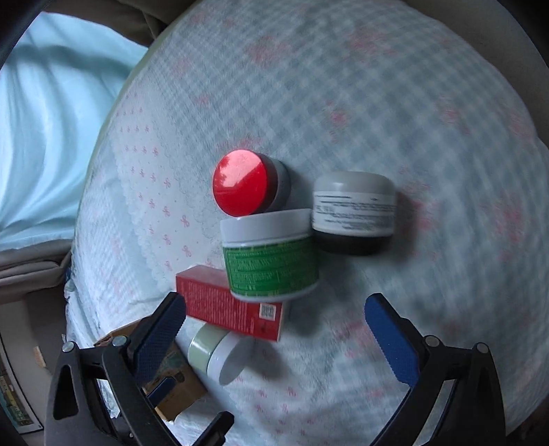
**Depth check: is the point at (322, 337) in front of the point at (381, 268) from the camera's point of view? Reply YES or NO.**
NO

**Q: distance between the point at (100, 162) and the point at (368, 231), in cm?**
Approximately 58cm

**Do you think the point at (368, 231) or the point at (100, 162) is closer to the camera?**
The point at (368, 231)

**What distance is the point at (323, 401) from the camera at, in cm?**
Approximately 17cm

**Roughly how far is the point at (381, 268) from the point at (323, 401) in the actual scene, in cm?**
Approximately 17cm

